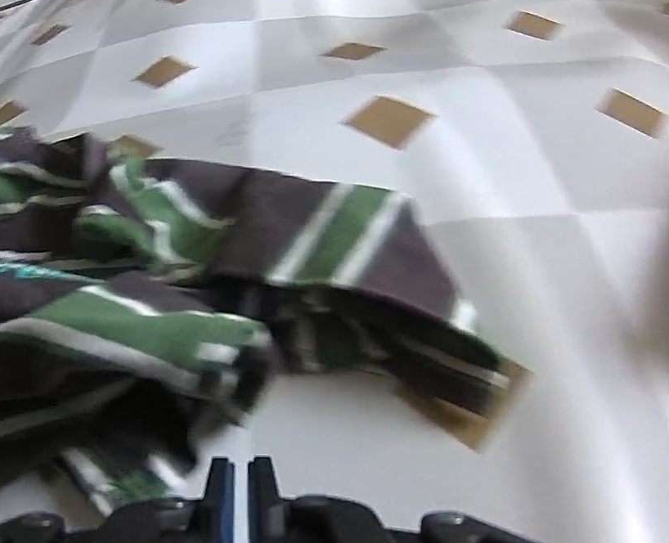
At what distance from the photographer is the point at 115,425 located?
22.4 centimetres

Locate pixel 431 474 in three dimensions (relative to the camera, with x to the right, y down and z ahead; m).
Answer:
(0.037, 0.073, 0.214)

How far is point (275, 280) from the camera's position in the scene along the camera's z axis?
0.250m

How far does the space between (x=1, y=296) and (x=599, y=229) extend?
294mm

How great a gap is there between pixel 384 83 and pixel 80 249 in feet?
0.765

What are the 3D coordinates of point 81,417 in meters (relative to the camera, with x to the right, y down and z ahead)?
(-0.099, 0.057, 0.220)

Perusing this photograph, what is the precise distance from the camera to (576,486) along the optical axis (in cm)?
20.6

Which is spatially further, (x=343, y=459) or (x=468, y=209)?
(x=468, y=209)

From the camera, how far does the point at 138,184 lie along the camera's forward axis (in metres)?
0.302

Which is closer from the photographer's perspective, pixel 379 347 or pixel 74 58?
pixel 379 347

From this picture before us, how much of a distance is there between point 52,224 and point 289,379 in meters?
0.174

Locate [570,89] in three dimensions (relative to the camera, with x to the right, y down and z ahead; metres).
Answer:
(0.168, -0.129, 0.394)

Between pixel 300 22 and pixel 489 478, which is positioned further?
pixel 300 22

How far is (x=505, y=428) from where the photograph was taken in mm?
225

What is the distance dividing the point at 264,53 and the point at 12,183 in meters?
0.275

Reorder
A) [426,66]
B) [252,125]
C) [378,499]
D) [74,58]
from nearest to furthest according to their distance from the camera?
[378,499] → [252,125] → [426,66] → [74,58]

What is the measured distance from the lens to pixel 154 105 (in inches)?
18.63

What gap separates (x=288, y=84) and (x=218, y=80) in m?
0.062

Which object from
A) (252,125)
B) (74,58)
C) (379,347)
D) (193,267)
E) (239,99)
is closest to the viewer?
(379,347)

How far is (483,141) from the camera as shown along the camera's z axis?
0.351 m

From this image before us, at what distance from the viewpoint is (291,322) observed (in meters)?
0.254

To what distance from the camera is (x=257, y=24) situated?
575mm

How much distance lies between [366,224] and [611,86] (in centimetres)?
25.8
